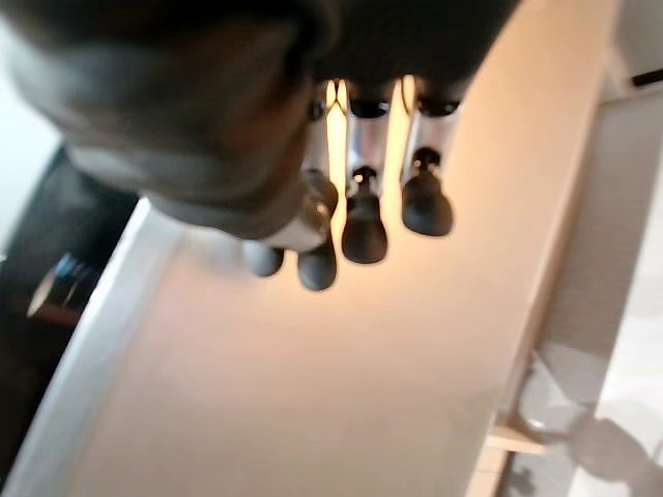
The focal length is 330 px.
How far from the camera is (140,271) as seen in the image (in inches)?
4.95

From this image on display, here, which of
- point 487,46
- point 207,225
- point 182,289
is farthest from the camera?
point 182,289

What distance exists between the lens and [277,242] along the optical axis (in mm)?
92

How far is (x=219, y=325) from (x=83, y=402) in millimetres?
58

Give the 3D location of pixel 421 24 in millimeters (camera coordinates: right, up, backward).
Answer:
(24, 56, -76)

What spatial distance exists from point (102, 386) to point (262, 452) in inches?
3.35

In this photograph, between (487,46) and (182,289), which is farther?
(182,289)

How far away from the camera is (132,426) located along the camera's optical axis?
14.5 centimetres

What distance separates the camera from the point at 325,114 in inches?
3.98

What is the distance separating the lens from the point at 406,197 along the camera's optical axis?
144mm

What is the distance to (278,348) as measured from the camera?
18.7cm

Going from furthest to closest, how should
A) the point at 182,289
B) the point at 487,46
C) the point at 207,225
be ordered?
the point at 182,289 → the point at 487,46 → the point at 207,225

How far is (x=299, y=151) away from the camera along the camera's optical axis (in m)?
0.061

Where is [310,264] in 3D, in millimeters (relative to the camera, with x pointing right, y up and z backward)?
(-2, 0, -121)

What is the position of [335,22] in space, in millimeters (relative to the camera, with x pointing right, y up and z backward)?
(3, 41, -56)

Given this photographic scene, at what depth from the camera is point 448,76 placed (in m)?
0.103

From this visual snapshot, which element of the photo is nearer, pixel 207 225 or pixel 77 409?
pixel 207 225

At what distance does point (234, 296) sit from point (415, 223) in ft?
0.289

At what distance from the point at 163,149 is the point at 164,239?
9.3 centimetres

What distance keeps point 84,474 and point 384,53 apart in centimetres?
20.2

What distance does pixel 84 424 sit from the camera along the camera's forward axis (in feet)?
0.427

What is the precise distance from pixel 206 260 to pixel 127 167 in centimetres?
9.2

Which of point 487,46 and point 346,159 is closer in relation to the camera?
point 487,46
